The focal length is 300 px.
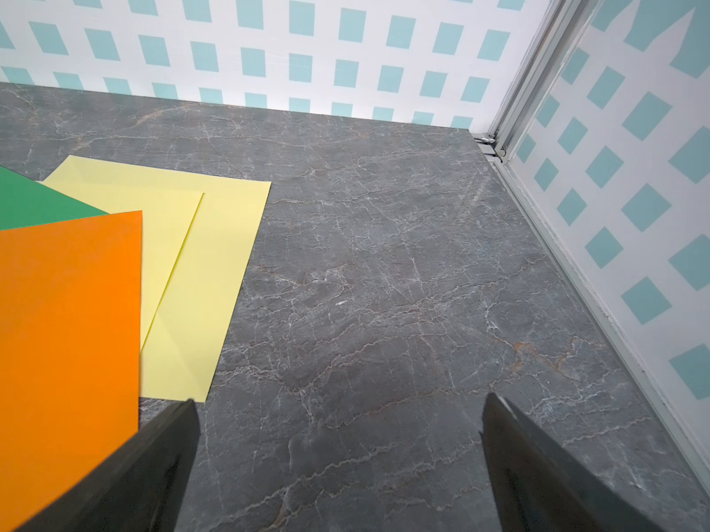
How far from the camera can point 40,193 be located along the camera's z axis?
23.0 centimetres

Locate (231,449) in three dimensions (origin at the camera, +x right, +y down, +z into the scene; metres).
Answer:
(-0.064, 0.087, 0.150)

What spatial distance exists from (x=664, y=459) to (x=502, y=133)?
0.384 meters

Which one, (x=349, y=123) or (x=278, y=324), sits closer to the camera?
(x=278, y=324)

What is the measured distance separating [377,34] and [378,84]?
56mm

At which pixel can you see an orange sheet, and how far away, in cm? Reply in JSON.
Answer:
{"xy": [29, 331], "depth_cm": 16.4}

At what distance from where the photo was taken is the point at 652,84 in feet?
0.905

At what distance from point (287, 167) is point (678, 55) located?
13.51 inches

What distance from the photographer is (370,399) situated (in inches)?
7.05

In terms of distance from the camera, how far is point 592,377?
0.217 metres

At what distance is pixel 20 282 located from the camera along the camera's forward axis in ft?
0.594

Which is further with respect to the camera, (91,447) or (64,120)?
(64,120)

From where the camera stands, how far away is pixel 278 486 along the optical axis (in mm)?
145

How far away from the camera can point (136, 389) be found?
0.157 m

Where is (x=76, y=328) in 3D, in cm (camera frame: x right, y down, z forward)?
(-17.0, 3.6, 17.1)

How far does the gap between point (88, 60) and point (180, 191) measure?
0.897ft

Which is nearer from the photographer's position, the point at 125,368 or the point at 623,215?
the point at 125,368

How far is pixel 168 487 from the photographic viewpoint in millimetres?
78
